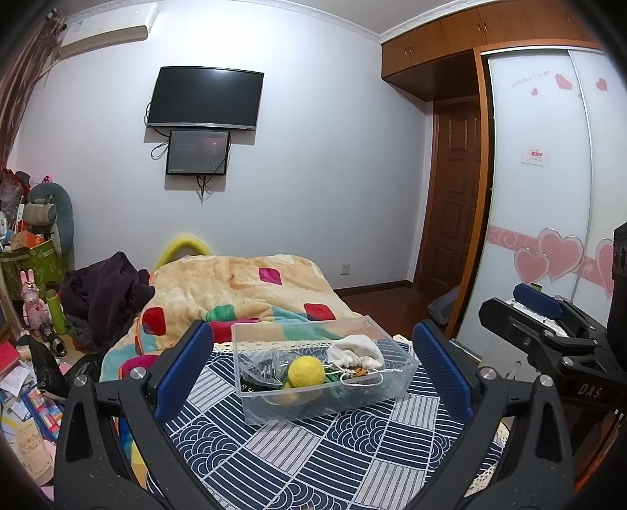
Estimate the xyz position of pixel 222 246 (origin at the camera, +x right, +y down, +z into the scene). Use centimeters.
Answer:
(-63.3, -5.1, 159.0)

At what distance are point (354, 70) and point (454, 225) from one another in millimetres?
1650

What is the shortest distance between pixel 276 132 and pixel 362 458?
173.6 cm

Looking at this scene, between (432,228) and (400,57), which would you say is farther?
(432,228)

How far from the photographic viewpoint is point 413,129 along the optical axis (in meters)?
2.032

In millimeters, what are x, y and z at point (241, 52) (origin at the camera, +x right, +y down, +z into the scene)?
(-516, -1429, 1211)

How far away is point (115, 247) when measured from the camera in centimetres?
122.6

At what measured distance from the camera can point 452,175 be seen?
1.916 m

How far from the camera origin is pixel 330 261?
202.0 centimetres

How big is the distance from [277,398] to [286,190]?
1.574m

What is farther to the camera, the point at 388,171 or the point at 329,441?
the point at 388,171

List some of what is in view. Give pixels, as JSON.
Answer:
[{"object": "clear bin", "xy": [321, 369]}]

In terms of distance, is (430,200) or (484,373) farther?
(430,200)

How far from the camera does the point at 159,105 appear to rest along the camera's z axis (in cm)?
106.0

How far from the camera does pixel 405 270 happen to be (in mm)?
2492

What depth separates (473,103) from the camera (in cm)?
153.7

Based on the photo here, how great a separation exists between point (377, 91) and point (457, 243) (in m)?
1.555

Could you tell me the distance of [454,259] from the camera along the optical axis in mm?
1954
